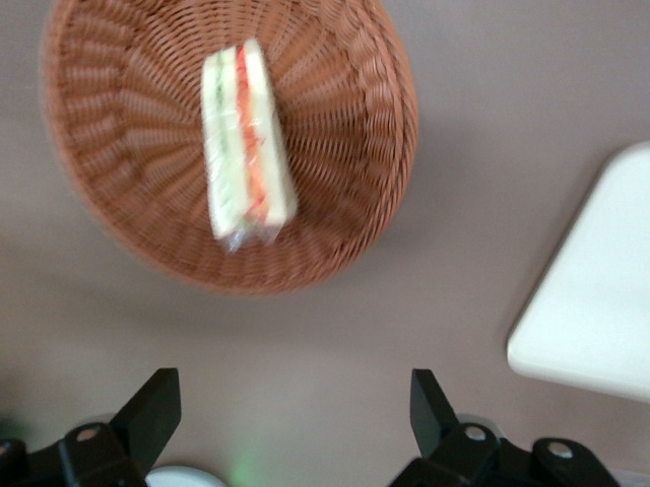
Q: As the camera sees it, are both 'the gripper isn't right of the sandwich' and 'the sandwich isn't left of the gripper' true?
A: no
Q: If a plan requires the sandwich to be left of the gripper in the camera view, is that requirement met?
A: yes
